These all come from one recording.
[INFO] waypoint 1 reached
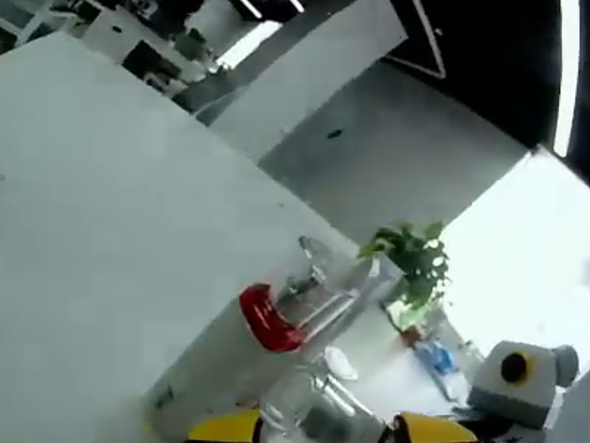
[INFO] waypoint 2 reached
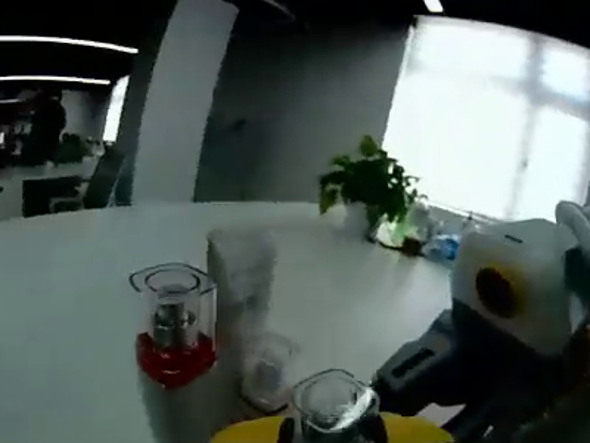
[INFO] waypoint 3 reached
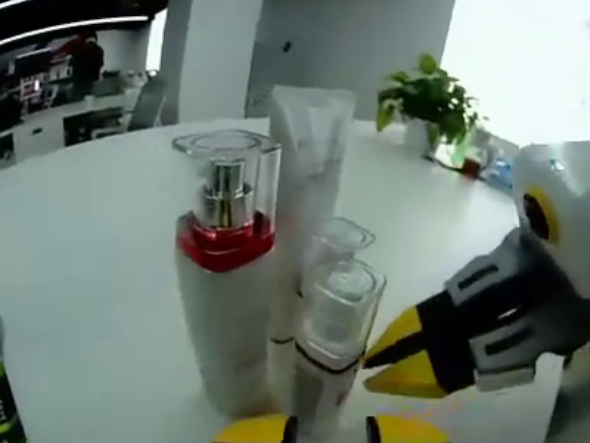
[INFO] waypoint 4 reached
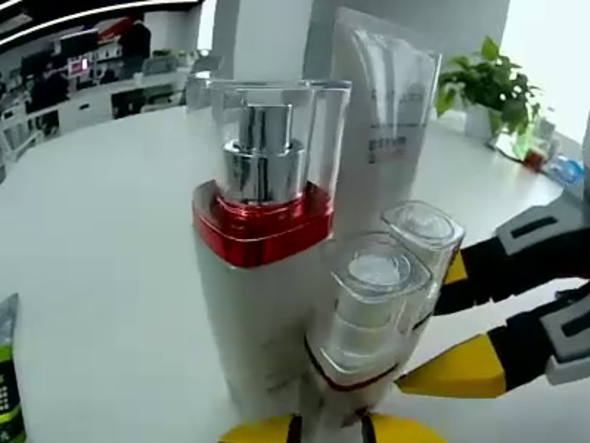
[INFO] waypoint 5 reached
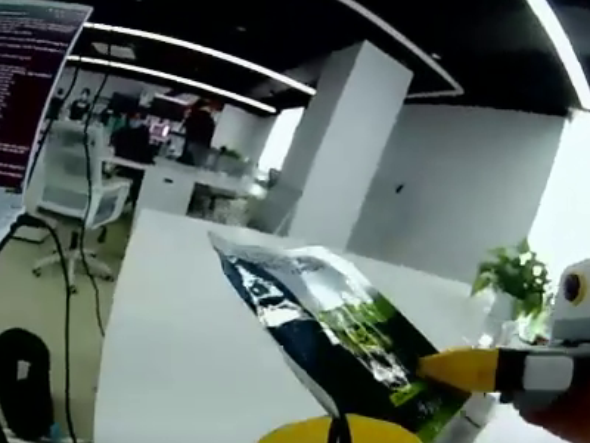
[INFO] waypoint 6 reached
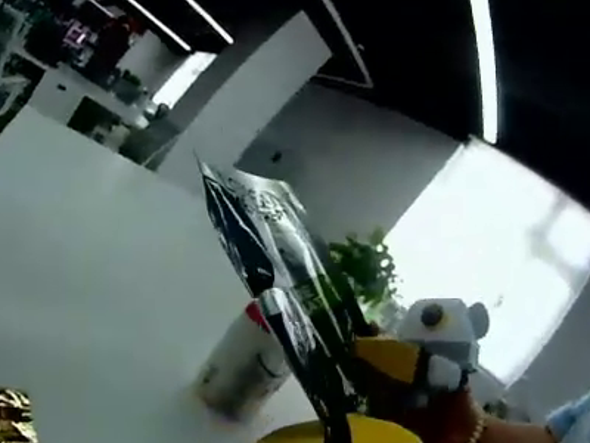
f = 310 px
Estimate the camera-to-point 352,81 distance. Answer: approximately 368 cm
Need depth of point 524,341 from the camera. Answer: approximately 189 cm
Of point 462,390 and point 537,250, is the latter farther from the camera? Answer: yes
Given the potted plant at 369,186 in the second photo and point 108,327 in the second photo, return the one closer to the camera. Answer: point 108,327 in the second photo
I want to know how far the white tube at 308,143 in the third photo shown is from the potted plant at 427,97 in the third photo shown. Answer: approximately 101 cm
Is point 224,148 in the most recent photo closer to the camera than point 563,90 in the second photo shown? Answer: no
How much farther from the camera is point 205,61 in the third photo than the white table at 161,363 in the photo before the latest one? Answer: 217 cm
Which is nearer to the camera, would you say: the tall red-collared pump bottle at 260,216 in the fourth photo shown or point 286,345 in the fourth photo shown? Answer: the tall red-collared pump bottle at 260,216 in the fourth photo shown
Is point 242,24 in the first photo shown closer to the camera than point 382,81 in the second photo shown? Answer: no
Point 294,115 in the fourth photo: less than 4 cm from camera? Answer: no
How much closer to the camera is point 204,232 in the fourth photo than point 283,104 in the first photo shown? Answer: 278 cm
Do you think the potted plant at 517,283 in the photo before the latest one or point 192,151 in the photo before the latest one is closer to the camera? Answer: the potted plant at 517,283 in the photo before the latest one
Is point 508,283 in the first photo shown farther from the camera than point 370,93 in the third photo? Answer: no
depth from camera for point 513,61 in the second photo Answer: approximately 188 cm
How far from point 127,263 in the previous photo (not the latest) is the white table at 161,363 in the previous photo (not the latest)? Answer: approximately 30 cm
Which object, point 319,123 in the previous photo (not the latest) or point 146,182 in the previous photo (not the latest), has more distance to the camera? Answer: point 319,123 in the previous photo (not the latest)
